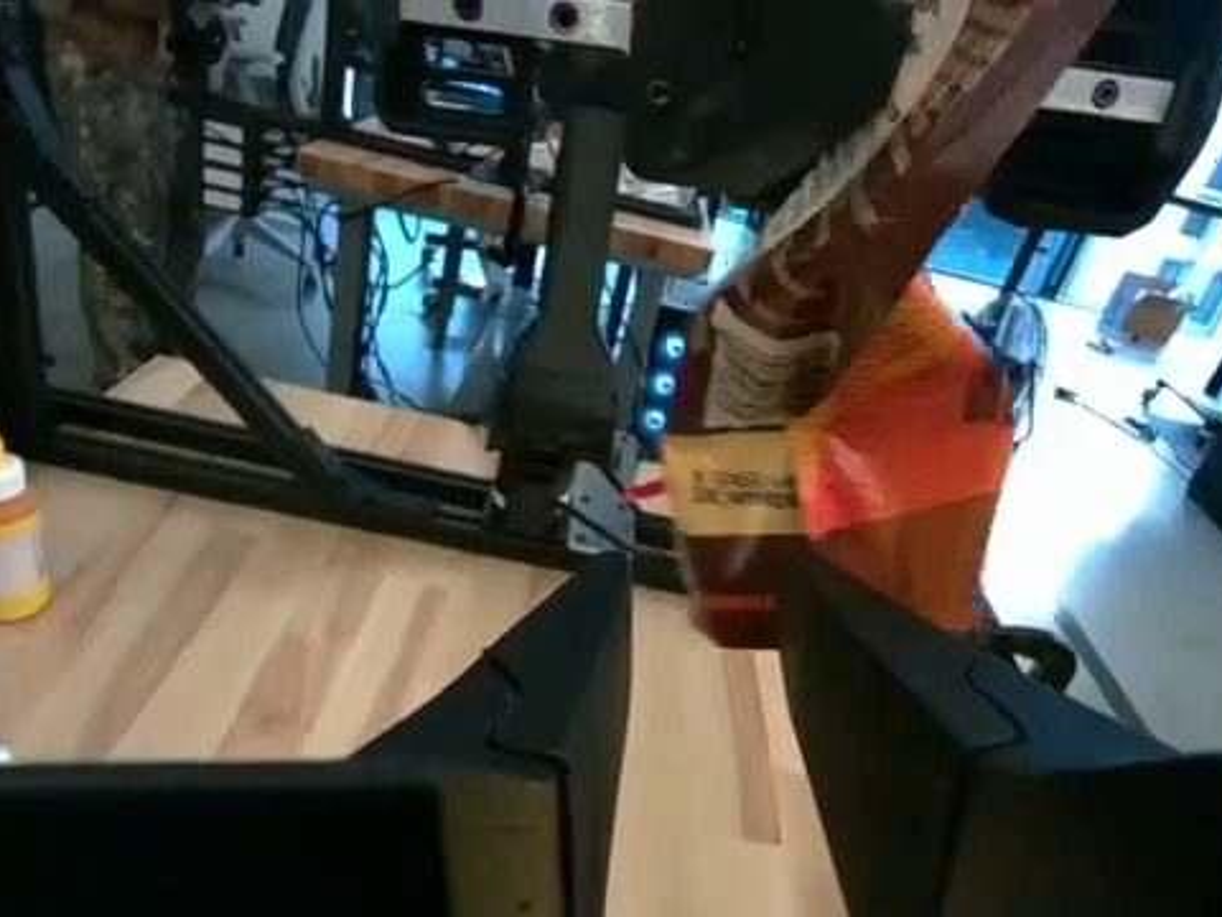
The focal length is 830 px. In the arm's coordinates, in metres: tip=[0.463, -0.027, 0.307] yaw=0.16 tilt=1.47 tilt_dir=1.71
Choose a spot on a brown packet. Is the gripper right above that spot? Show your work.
Brown packet: at (854, 383)
Where the gripper would land: (722, 593)
Gap right in the picture ≈ 0.012 m
Gap up in the picture ≈ 0.011 m
Picture right, in the arm's axes = (cos(yaw), sin(yaw)) = (cos(0.16), sin(0.16)) = (0.987, 0.159)
Picture up, in the arm's axes = (-sin(yaw), cos(yaw)) = (-0.159, 0.987)
Move = gap right × picture right + gap up × picture up = 0.012 × (0.987, 0.159) + 0.011 × (-0.159, 0.987) = (0.010, 0.013) m
Goal = tip + move = (0.463, -0.027) + (0.010, 0.013) = (0.473, -0.014) m
Length of the move = √(0.010² + 0.013²) = 0.016 m
Lined up (within 0.02 m)? 0.016 < 0.02, so yes
